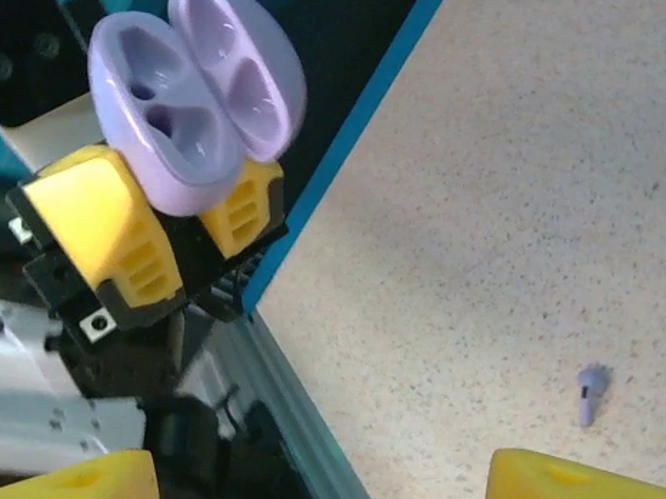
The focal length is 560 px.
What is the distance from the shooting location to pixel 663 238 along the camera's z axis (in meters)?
0.340

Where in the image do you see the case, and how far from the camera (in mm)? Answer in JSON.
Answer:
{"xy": [187, 86], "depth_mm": 131}

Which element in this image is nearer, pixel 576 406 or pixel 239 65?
pixel 239 65

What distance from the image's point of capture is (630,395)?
315 mm

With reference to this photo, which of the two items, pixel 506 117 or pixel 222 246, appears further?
pixel 506 117

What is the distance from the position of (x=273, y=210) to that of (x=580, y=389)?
9.81 inches

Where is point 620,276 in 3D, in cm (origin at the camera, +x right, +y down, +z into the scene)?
(17.8, 1.7, 35.1)

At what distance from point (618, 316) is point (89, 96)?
0.311 metres

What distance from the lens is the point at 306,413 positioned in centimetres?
54.3

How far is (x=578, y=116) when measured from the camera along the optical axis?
436 millimetres

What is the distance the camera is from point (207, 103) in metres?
0.131

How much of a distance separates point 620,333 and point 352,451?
9.37 inches

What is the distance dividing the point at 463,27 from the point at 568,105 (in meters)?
0.219

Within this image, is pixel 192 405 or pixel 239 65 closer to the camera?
pixel 239 65

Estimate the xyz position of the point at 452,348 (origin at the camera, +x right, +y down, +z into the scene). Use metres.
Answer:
(0.092, 0.077, 0.434)

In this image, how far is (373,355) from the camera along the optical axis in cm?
50.2

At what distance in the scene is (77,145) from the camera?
21.4 cm

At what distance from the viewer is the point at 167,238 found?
0.509ft
